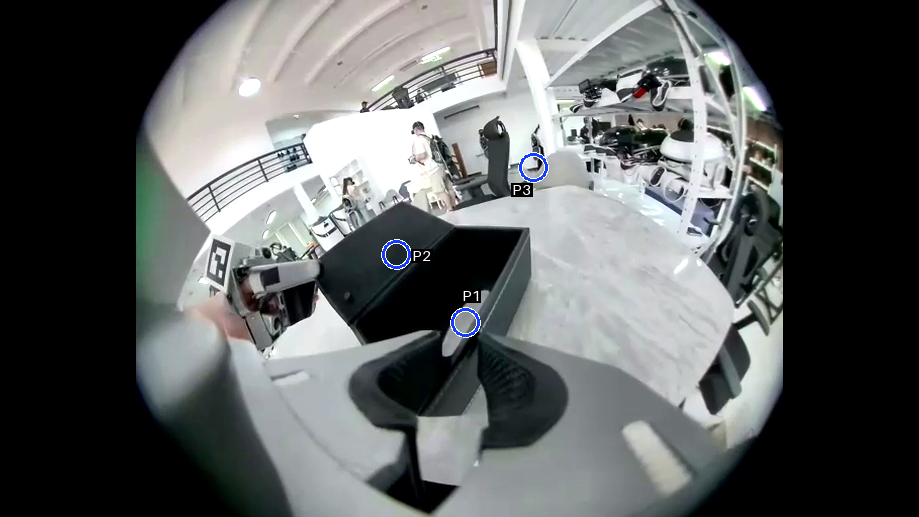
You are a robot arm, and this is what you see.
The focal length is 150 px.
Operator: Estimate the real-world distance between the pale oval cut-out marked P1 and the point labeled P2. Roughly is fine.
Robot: 135mm
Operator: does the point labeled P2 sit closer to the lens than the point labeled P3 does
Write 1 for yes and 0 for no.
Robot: 1
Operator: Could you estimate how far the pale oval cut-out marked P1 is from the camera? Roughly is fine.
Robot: 208mm
